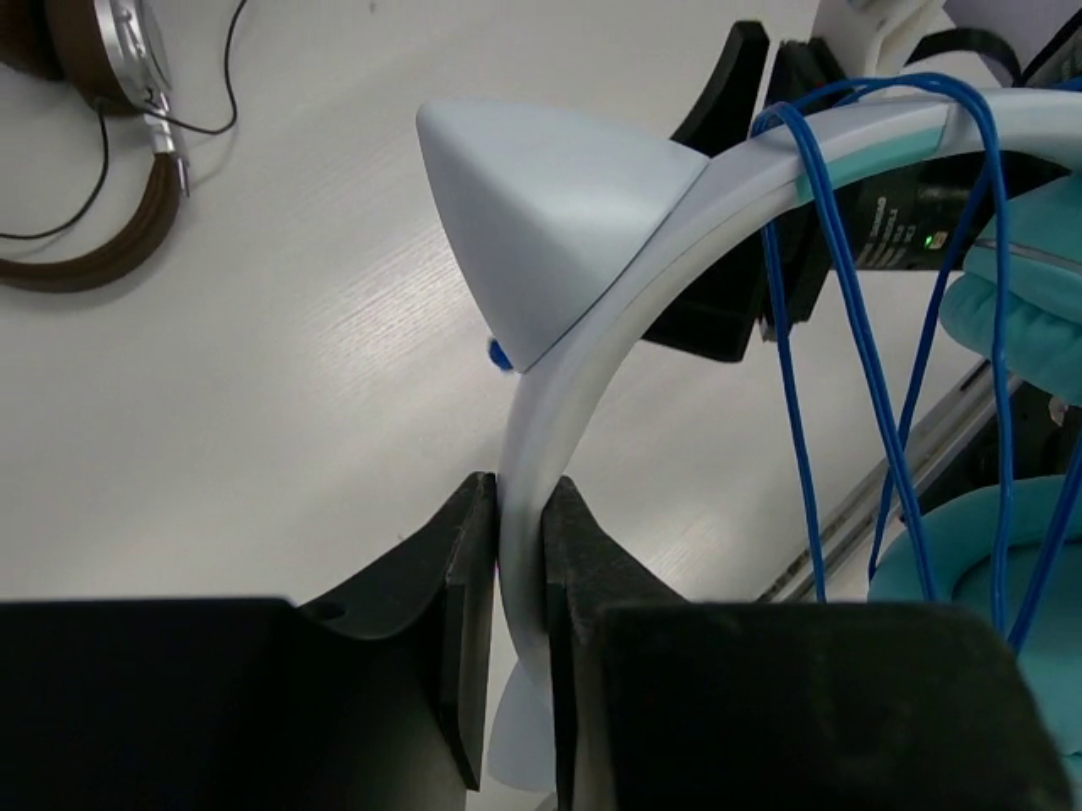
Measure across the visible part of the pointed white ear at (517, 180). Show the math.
Real size: about 4.3 cm
Edges: (431, 103), (621, 273)
Size in pixels = sqrt((621 - 431)^2 + (273 - 103)^2) = 255 px
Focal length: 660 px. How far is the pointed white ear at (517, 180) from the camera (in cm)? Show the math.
Distance = focal length * real size / size in pixels = 660 * 4.3 / 255 = 11.1 cm
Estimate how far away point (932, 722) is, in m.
0.03
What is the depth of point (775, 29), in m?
0.56
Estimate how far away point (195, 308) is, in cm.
41.7
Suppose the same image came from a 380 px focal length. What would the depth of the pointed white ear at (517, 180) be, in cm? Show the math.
Distance = focal length * real size / size in pixels = 380 * 4.3 / 255 = 6.4 cm
